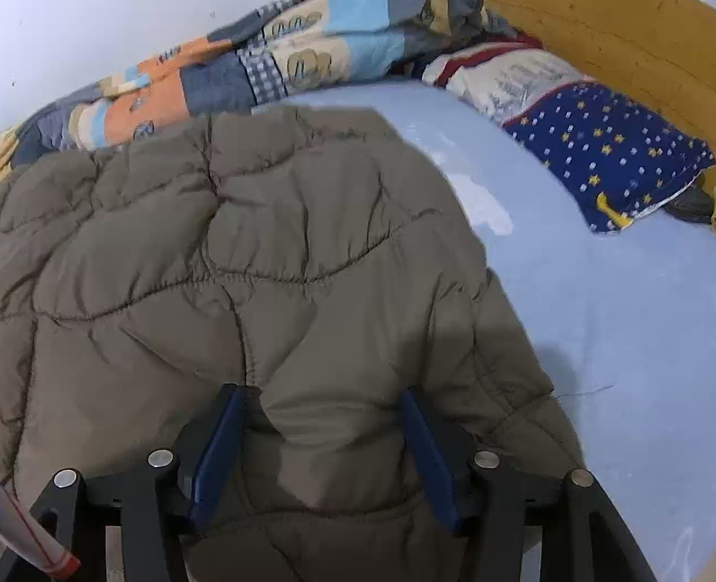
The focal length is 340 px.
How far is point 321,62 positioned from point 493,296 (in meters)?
0.573

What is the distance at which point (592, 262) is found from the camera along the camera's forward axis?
0.256 meters

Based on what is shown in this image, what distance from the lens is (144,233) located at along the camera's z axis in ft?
0.450

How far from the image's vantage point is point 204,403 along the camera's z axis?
9.8 cm

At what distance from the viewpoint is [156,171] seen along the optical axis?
7.03 inches

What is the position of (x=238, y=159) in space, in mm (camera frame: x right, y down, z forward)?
(-70, -80, 187)

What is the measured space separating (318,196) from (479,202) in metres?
0.200

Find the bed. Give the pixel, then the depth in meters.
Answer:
(605, 320), 0.212 meters

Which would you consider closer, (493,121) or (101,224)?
(101,224)

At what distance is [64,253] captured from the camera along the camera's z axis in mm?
127

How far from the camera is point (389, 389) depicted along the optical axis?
0.105m

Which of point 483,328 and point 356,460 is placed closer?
point 356,460

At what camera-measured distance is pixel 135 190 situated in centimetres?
16.7

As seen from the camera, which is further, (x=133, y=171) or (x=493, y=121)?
(x=493, y=121)

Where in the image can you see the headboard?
(633, 40)

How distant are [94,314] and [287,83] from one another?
1.844 ft

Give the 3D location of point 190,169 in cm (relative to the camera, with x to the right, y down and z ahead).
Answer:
(-10.0, -7.5, 18.1)

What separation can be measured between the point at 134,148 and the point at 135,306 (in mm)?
160

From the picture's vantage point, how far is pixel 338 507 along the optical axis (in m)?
0.087

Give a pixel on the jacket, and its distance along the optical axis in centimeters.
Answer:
[171, 252], 13.1 centimeters
